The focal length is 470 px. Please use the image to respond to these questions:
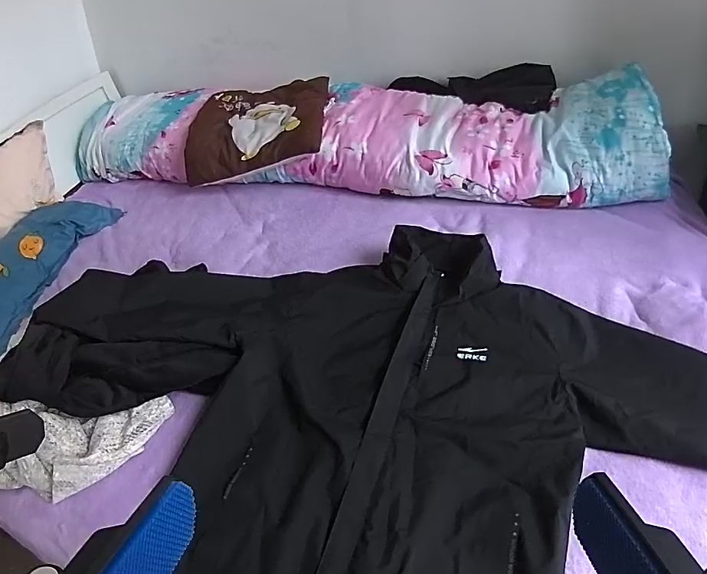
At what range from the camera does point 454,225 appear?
3.543 feet

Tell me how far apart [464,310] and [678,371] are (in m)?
0.392

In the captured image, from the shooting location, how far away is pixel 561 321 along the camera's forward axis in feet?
2.490

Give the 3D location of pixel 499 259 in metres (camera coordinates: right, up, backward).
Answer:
(0.305, 0.063, -0.962)

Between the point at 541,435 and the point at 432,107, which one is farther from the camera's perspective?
the point at 432,107

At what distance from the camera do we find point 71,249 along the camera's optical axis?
4.117ft

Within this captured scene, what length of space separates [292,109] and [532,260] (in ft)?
2.559

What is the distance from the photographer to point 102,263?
3.852ft

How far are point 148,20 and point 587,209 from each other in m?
1.708

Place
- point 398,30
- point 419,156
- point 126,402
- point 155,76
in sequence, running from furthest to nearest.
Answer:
1. point 155,76
2. point 398,30
3. point 419,156
4. point 126,402

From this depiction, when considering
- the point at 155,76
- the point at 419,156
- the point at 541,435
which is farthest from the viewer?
the point at 155,76

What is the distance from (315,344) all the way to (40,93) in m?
1.661

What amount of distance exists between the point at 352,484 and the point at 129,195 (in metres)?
1.293

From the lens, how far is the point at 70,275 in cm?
115.8

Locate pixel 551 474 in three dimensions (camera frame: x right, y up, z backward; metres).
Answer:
(0.258, -0.240, -0.541)

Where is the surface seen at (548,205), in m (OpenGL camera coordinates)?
(0.468, 0.209, -1.071)

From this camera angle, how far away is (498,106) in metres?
1.181

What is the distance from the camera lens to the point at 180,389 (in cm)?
77.8

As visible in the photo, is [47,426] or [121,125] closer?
[47,426]

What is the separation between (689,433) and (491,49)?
1.192 metres

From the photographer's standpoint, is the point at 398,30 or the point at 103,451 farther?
the point at 398,30

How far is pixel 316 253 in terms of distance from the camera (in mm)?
1065

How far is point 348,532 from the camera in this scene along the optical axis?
54.0 centimetres
